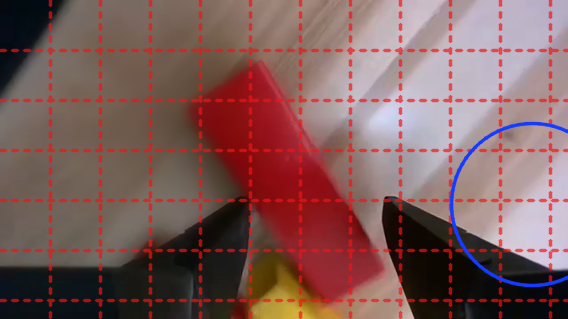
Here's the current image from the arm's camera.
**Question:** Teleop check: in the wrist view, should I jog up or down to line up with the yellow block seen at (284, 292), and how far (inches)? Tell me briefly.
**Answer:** Nudge it 0.8 in down.

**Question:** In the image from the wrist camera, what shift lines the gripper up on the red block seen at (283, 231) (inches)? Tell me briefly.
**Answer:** The offset is 0.5 in to the left and 0.2 in down.

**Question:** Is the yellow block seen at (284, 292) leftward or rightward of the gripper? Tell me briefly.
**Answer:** For the yellow block seen at (284, 292), it's left.

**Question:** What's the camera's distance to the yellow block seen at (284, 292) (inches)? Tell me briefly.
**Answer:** Looks like 3.9 in.

